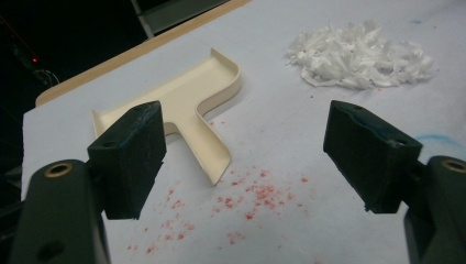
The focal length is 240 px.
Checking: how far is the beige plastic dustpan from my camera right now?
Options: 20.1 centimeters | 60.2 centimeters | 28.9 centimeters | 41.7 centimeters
28.9 centimeters
